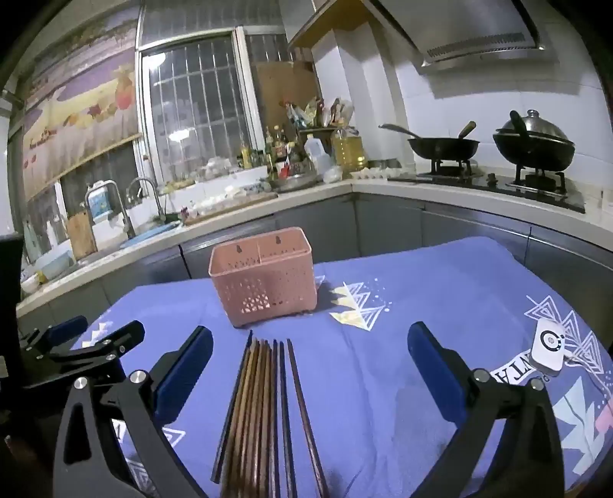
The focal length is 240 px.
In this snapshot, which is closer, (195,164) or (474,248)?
(474,248)

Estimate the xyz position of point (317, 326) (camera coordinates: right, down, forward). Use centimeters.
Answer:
(1.3, 9.7, 35.0)

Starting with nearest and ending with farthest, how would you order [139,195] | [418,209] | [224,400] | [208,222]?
1. [224,400]
2. [418,209]
3. [208,222]
4. [139,195]

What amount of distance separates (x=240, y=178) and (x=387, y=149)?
87.5cm

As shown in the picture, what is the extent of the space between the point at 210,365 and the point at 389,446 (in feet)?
0.854

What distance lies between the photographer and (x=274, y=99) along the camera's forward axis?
49.52 inches

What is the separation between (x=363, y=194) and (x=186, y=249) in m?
0.736

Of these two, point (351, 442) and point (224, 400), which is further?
point (224, 400)

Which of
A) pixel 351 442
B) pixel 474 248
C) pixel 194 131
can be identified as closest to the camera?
pixel 351 442

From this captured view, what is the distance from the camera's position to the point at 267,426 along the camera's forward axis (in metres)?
0.206

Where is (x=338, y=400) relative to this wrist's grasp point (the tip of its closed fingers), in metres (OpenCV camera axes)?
(0.031, 0.117, 0.099)

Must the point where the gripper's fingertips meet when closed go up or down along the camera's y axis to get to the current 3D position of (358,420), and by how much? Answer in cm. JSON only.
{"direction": "down", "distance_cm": 12.7}

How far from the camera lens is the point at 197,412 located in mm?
226

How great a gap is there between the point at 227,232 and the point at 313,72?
1389 millimetres

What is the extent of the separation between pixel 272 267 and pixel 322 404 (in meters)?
0.204

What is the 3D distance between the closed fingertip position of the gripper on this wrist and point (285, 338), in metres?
0.225

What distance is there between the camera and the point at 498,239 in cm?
46.5

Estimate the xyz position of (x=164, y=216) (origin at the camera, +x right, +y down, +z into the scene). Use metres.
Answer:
(-0.728, -0.232, 1.010)

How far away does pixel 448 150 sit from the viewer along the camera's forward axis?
66.4cm

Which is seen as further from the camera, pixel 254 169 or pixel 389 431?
pixel 254 169

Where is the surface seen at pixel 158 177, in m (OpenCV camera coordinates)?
(-0.925, -0.521, 1.172)

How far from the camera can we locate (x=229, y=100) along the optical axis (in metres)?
1.271

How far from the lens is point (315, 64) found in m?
1.198

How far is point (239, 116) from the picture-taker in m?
1.337

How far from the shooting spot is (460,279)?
37.8 centimetres

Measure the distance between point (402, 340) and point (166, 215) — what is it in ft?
3.854

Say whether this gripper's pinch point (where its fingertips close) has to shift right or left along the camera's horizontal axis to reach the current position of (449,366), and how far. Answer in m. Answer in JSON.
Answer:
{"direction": "right", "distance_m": 0.053}
